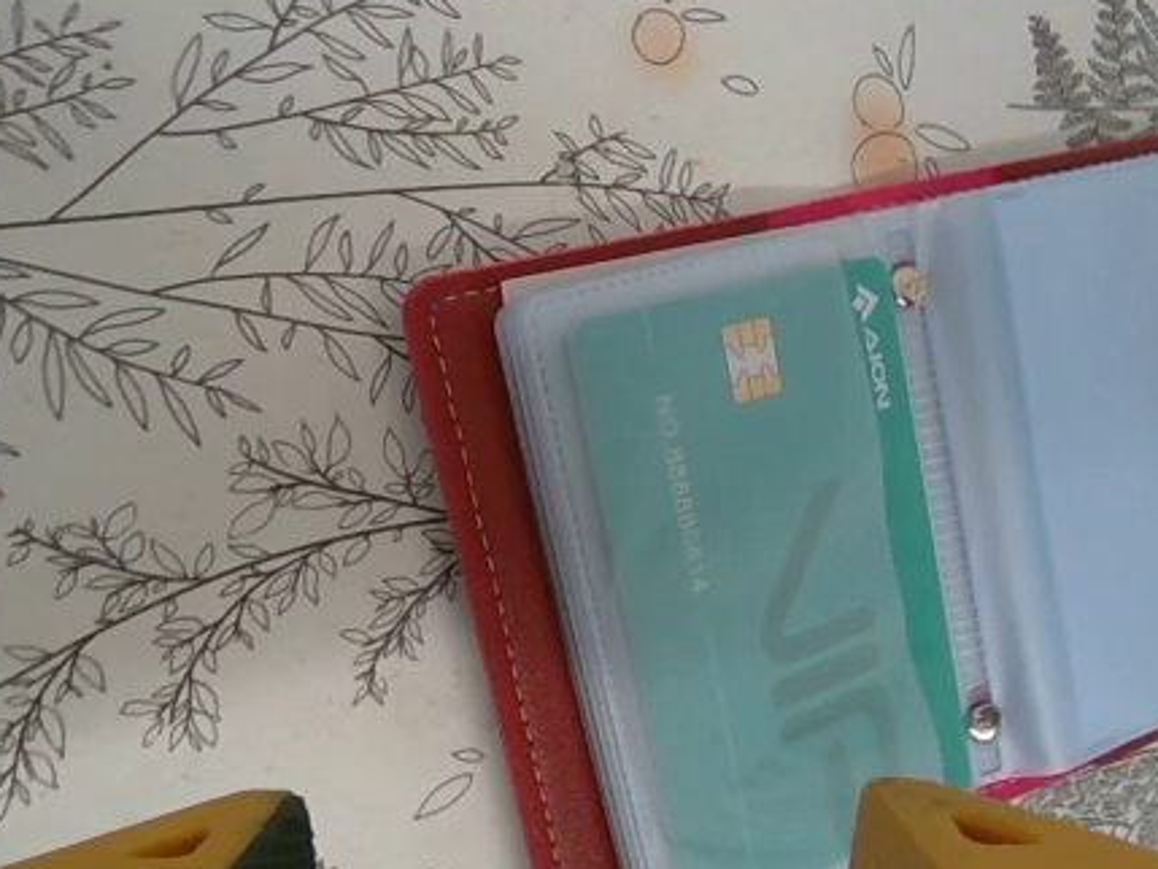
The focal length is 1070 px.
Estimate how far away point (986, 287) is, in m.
0.169
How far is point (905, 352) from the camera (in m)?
0.162
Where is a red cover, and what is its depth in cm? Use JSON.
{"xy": [452, 309], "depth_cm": 13.4}
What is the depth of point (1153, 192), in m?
0.179
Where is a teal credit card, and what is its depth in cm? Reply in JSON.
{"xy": [746, 408], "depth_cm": 15.0}
